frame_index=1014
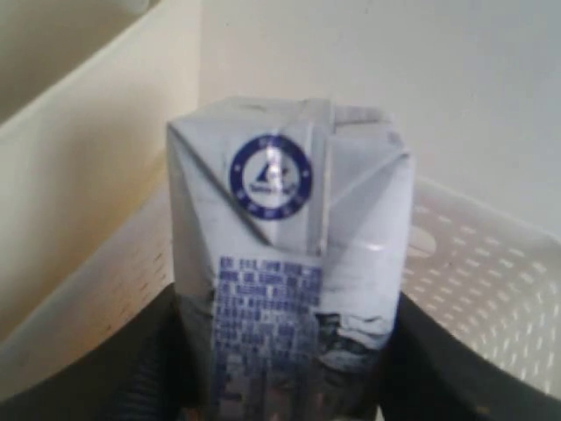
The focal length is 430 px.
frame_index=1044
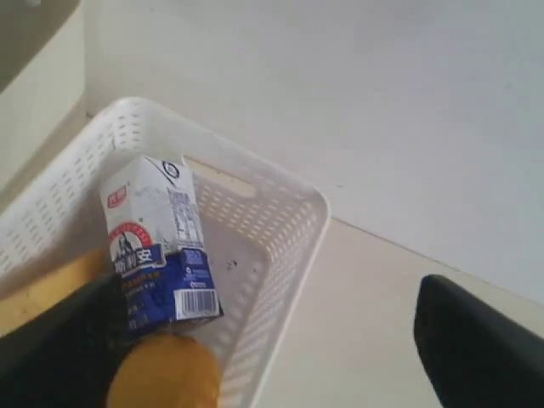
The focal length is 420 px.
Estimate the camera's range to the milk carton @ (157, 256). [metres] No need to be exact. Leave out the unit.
0.23
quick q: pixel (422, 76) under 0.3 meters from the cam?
Yep.
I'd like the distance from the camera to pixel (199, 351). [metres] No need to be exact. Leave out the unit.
0.22
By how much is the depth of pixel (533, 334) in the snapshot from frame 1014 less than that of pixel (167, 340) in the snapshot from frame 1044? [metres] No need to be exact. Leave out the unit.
0.07
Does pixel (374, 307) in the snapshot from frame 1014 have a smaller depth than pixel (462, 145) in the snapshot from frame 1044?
Yep.
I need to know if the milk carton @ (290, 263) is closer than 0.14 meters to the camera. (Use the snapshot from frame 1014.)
Yep.
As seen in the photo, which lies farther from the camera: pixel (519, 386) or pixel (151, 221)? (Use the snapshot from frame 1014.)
pixel (151, 221)
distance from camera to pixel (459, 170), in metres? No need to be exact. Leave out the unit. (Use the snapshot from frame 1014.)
0.21
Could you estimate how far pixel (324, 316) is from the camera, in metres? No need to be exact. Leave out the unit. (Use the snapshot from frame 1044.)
0.31
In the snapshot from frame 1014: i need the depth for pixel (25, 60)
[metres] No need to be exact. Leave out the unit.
0.26
